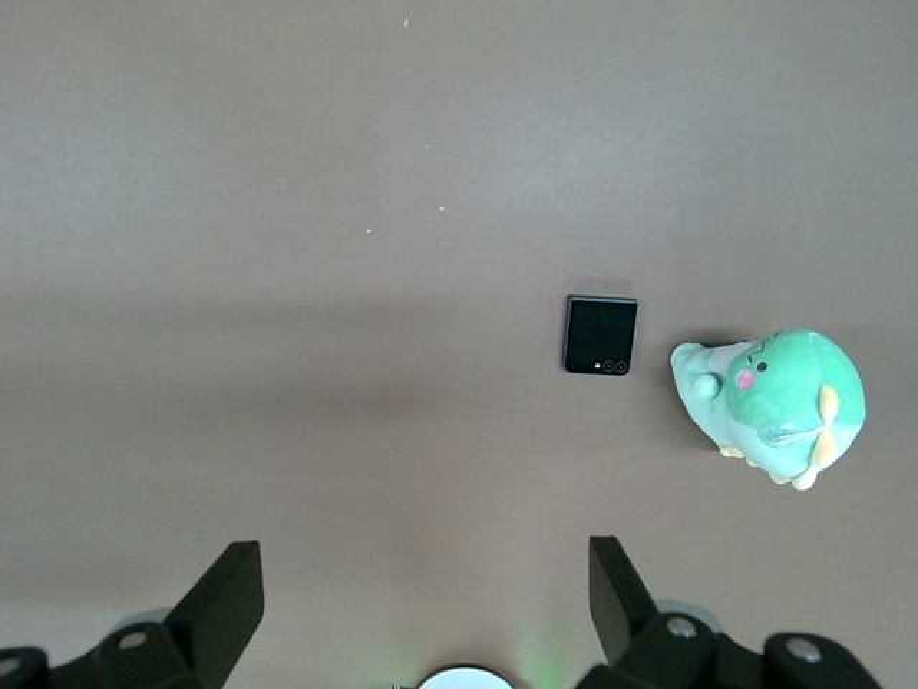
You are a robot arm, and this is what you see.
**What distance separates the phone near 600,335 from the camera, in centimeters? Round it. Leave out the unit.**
59

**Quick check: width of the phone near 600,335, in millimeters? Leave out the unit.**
75

